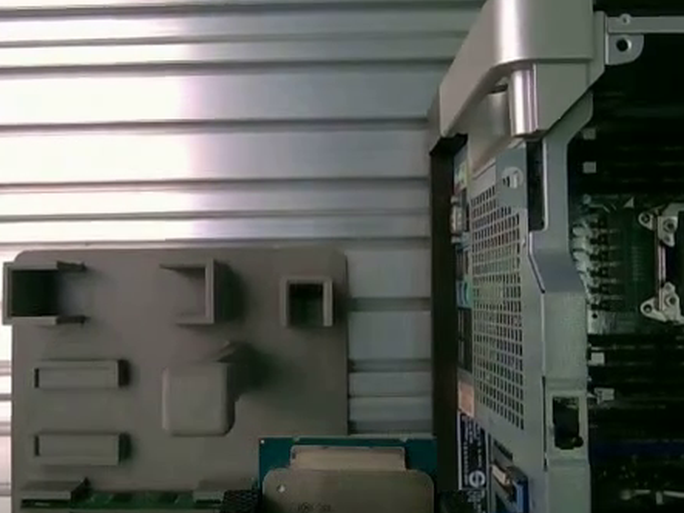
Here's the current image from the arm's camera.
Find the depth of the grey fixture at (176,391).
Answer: 0.252 m.
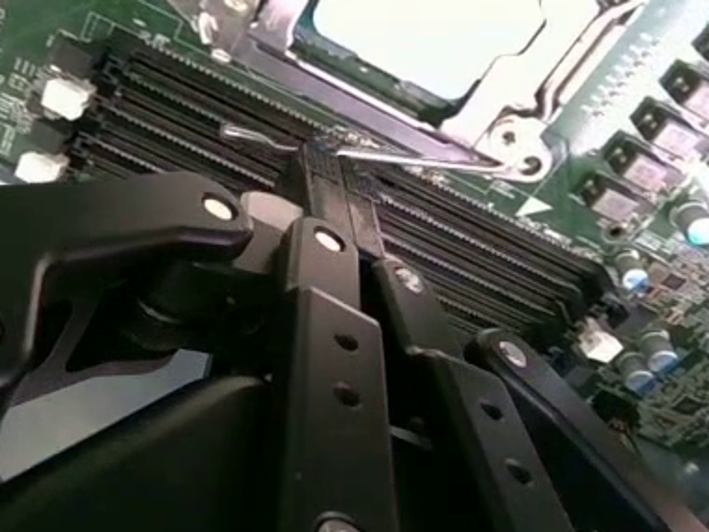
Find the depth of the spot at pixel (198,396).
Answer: 0.083 m.
